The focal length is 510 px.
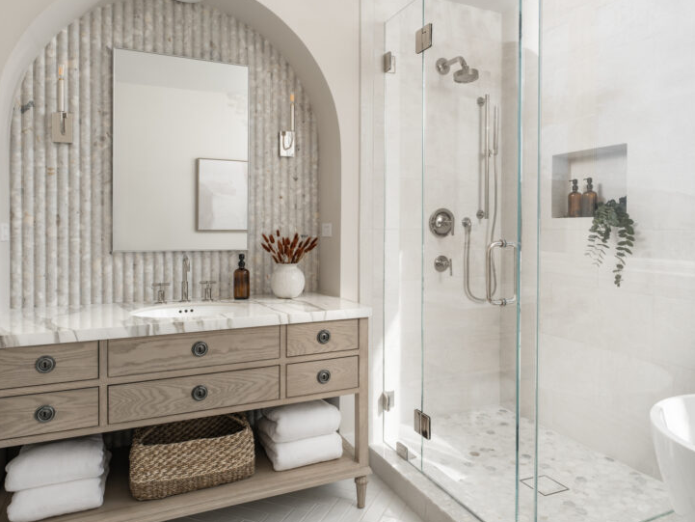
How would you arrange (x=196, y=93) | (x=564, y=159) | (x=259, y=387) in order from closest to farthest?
(x=564, y=159), (x=259, y=387), (x=196, y=93)

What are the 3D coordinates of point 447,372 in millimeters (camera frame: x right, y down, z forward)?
(441, 486, 2242)

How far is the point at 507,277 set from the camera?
177 cm

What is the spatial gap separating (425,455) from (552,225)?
1.24 meters

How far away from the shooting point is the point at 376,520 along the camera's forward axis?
7.12ft

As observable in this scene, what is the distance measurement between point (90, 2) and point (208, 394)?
175cm

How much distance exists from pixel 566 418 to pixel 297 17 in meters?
2.10

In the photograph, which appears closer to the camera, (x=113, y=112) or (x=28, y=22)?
(x=28, y=22)

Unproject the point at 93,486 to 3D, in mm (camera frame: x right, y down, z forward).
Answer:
(-908, 802, 1885)

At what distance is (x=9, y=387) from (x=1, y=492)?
64 centimetres

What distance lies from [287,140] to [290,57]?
429 millimetres

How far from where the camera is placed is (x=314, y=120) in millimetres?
2712

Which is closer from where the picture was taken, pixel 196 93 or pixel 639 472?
pixel 639 472

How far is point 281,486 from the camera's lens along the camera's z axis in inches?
83.3

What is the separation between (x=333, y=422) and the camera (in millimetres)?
2285

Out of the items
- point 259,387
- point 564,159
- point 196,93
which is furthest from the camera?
point 196,93

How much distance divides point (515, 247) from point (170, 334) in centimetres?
127

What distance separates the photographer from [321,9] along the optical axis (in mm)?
2431

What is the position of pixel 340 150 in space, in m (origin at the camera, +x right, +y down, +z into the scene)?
(-0.03, -0.56, 2.52)

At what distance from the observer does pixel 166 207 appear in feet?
8.01

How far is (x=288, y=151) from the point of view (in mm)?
2646

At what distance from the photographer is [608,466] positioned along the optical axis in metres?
1.97

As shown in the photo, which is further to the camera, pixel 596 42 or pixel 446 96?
pixel 446 96
